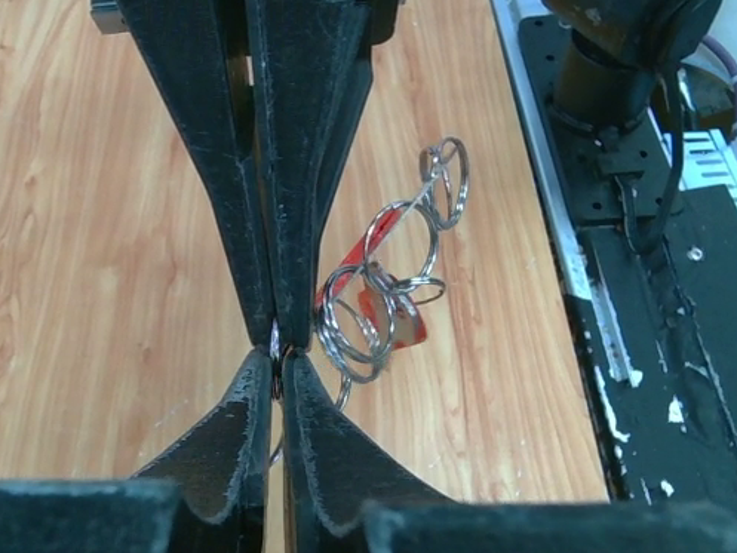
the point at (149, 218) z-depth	17.5 inches.
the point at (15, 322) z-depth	15.8 inches.
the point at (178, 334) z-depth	15.7 inches.
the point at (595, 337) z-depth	15.9 inches.
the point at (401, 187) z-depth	18.1 inches.
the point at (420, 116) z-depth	19.4 inches.
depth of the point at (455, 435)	14.6 inches.
